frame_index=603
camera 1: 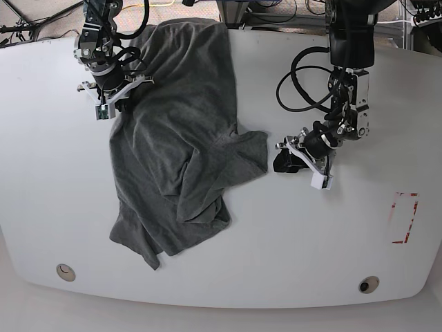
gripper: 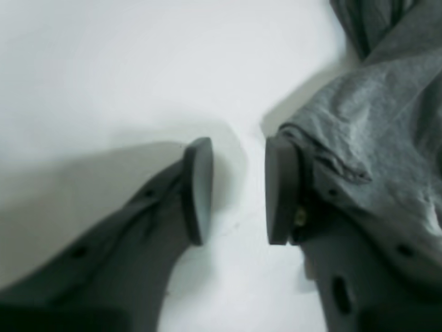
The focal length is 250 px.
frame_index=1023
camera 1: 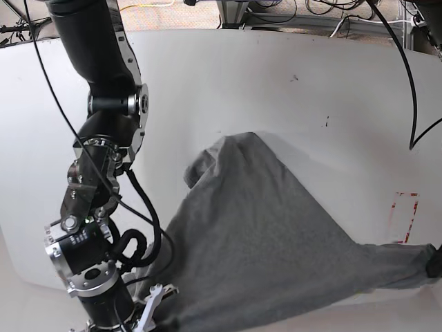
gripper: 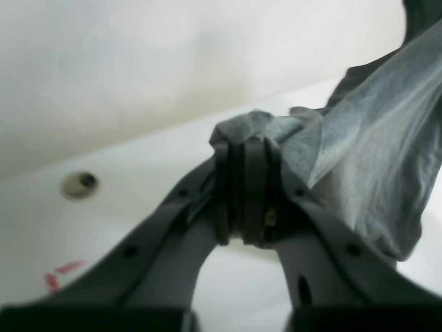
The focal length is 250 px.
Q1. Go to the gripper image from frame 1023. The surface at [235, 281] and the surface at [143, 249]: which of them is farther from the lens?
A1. the surface at [235, 281]

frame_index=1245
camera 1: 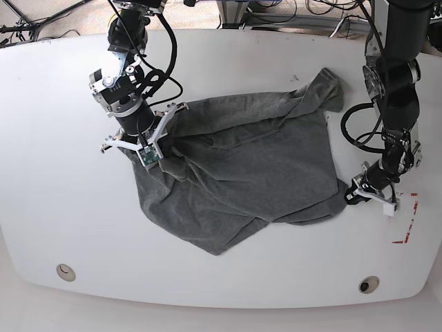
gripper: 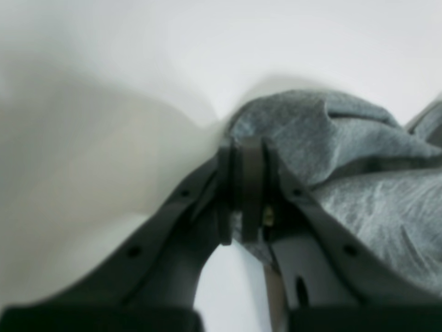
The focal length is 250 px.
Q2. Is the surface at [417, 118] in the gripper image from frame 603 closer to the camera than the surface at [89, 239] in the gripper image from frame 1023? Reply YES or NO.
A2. YES

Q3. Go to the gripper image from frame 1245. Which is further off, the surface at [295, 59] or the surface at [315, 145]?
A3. the surface at [295, 59]

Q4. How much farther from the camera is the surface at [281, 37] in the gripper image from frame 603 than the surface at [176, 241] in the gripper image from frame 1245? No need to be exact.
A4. 8cm

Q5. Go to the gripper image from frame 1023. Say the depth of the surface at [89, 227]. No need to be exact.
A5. 48cm

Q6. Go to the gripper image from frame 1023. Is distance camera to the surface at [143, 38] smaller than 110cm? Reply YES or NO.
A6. YES

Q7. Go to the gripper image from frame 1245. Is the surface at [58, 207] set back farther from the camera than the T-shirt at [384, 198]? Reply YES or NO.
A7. NO

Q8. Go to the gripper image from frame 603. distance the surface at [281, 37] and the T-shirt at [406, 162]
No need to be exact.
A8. 13cm

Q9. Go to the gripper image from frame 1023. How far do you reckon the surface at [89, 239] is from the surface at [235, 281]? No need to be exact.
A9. 27cm

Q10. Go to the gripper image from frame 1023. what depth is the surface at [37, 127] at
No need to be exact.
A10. 51cm

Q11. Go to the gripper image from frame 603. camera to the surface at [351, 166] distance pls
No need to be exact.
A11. 14cm

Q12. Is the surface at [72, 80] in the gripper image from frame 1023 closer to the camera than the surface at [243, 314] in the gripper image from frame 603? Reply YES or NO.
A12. NO

